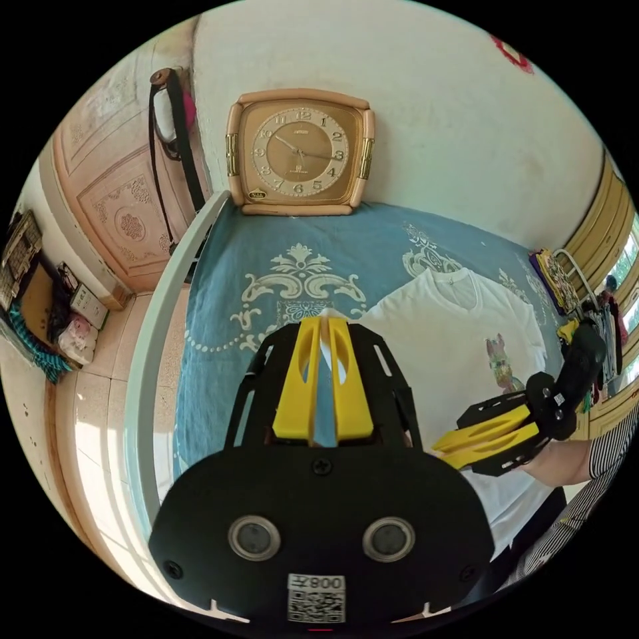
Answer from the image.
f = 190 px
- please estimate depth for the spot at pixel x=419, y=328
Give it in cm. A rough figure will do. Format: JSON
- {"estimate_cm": 45}
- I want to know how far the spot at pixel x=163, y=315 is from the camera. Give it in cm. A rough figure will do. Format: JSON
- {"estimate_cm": 28}
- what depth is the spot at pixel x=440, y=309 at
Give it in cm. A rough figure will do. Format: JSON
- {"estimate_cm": 49}
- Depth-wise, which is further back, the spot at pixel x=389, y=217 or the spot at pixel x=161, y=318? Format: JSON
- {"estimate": "spot at pixel x=389, y=217"}
